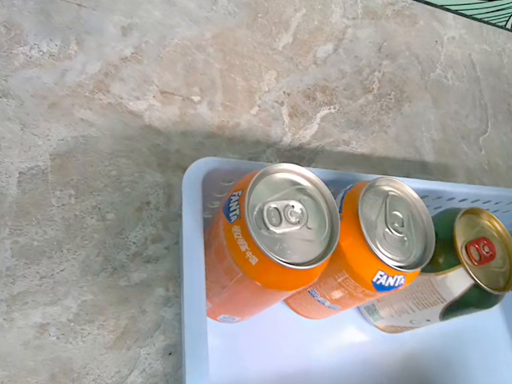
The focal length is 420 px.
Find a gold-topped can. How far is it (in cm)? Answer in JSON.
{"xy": [468, 276], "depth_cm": 25.3}
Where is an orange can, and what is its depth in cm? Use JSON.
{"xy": [271, 243], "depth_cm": 20.3}
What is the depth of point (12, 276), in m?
0.247
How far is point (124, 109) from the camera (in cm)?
32.3
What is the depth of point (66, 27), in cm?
33.2
